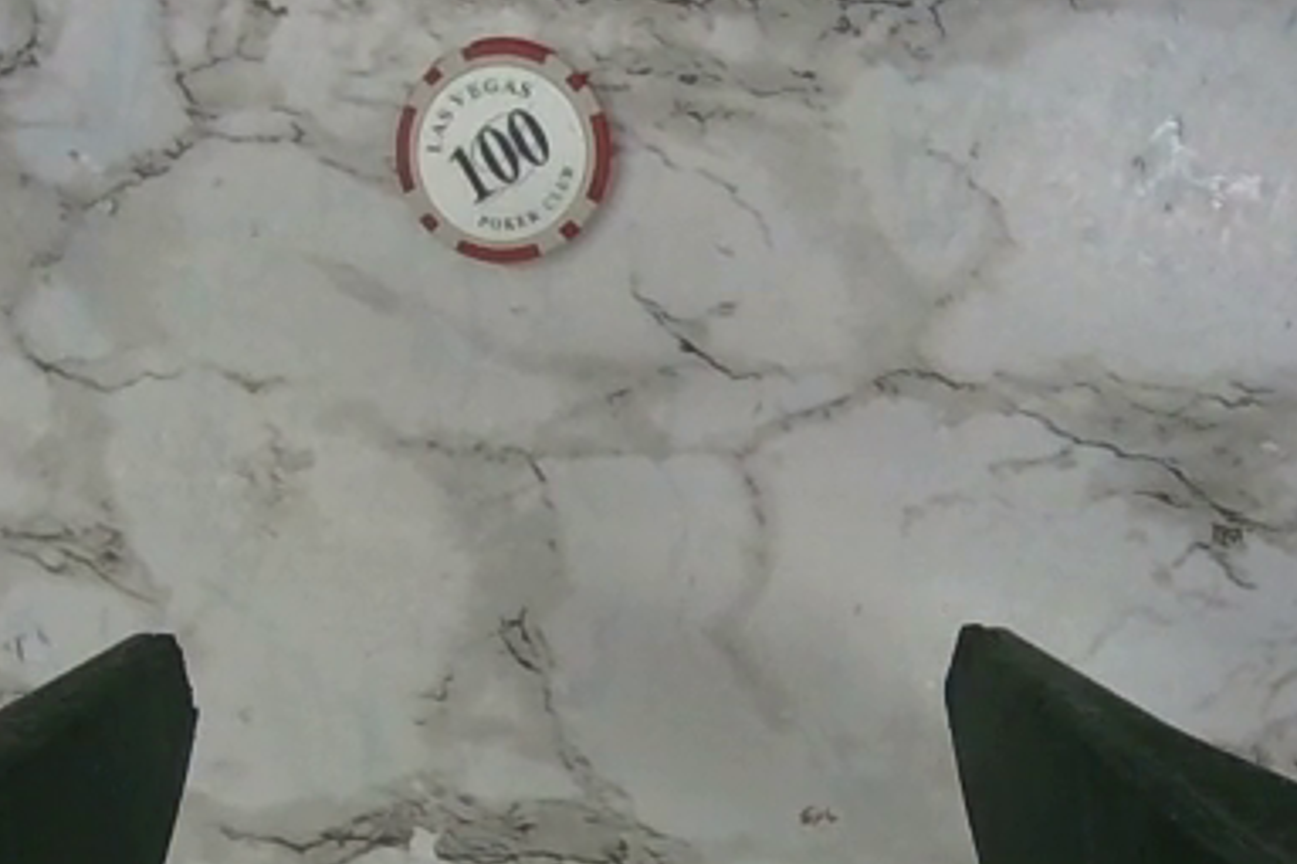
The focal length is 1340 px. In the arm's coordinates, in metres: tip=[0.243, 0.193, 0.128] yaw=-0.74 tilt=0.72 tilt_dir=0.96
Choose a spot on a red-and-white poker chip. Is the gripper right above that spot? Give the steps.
Red-and-white poker chip: at (502, 140)
Spot straight below the gripper: (658, 496)
Error right in the picture ≈ -0.028 m
Error up in the picture ≈ 0.068 m
Picture right, in the arm's axes = (cos(yaw), sin(yaw)) = (cos(-0.74), sin(-0.74)) = (0.738, -0.674)
Picture up, in the arm's axes = (-sin(yaw), cos(yaw)) = (0.674, 0.738)
Move = error right × picture right + error up × picture up = -0.028 × (0.738, -0.674) + 0.068 × (0.674, 0.738) = (0.025, 0.069) m
New position = tip + move = (0.243, 0.193) + (0.025, 0.069) = (0.268, 0.262) m
Length of the move = √(0.025² + 0.069²) = 0.073 m
Lined up (within 0.02 m)? 0.073 ≥ 0.02, so no
